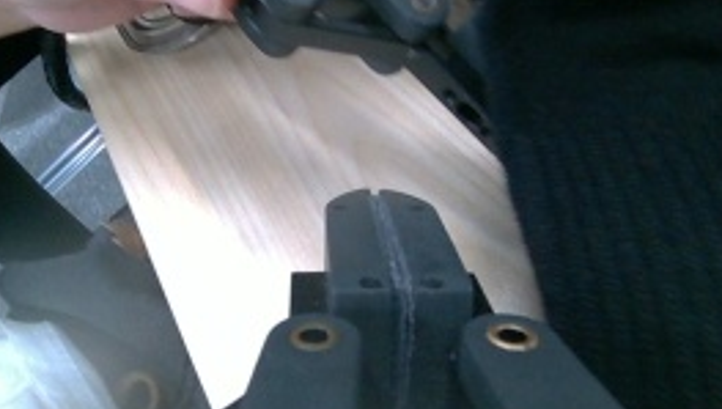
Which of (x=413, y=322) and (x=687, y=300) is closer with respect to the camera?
(x=413, y=322)

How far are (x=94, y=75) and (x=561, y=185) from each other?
19.7 centimetres

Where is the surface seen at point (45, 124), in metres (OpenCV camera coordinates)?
(-0.819, -0.206, 1.485)

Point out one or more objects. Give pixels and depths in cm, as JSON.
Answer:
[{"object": "fabric", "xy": [676, 149], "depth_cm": 11.4}]

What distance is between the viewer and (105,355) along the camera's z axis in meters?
0.267

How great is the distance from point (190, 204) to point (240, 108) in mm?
35

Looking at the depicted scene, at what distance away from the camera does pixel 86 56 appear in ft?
0.807

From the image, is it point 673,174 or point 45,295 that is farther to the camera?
point 45,295

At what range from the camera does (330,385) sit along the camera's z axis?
60 millimetres

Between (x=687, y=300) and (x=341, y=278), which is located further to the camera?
(x=687, y=300)

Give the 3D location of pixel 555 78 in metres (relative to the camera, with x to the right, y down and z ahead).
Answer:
(0.037, -0.024, 0.116)

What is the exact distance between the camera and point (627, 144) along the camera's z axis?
0.115 m

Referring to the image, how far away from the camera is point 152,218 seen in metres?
0.186

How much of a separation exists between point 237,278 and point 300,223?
23 mm

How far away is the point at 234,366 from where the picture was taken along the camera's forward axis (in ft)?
0.493

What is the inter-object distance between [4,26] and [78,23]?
35mm

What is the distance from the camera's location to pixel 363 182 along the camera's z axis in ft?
0.523

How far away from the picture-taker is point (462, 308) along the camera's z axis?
0.076 metres
